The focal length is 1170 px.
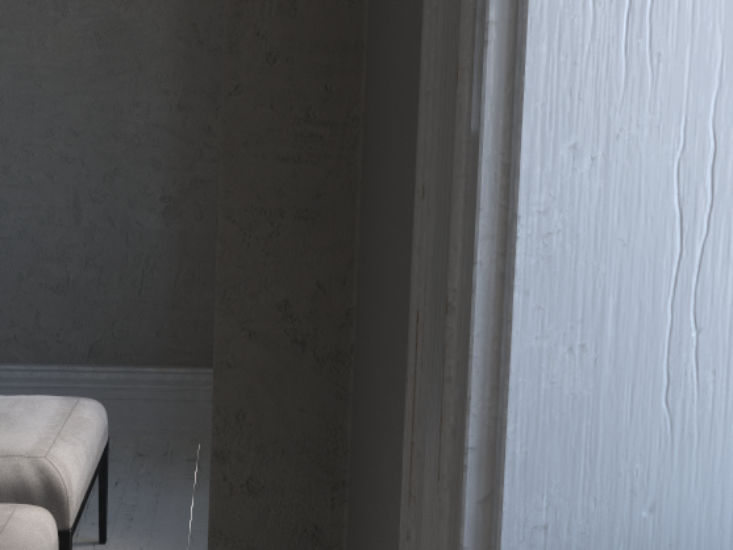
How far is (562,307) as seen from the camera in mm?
745

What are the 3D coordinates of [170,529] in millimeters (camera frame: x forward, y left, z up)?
(3627, 606, -785)

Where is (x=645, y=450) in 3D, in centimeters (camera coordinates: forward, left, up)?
(76, -18, -11)

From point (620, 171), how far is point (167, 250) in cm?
401

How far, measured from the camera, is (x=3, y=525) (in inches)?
88.4

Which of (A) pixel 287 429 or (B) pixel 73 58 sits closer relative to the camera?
(A) pixel 287 429

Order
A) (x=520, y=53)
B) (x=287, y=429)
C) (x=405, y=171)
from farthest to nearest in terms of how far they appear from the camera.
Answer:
(x=287, y=429) → (x=405, y=171) → (x=520, y=53)

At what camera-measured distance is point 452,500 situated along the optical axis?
80cm

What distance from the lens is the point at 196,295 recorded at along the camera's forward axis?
467 centimetres

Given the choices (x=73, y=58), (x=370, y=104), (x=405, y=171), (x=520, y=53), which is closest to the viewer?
(x=520, y=53)

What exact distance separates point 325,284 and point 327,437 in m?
0.22

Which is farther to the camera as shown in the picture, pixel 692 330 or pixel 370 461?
pixel 370 461

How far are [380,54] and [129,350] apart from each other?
340 centimetres

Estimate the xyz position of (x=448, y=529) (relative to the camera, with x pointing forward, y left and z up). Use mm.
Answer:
(803, -56, -174)

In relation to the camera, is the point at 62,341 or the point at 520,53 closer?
the point at 520,53

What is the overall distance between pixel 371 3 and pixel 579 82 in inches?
34.9

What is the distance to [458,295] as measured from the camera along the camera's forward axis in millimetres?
785

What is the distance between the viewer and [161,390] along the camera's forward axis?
4.67 metres

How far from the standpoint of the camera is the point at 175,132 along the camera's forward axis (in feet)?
15.0

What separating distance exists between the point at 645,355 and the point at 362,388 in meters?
0.83

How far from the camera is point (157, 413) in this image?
15.4 feet

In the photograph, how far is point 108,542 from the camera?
3.51 metres

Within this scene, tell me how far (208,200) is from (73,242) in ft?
1.82
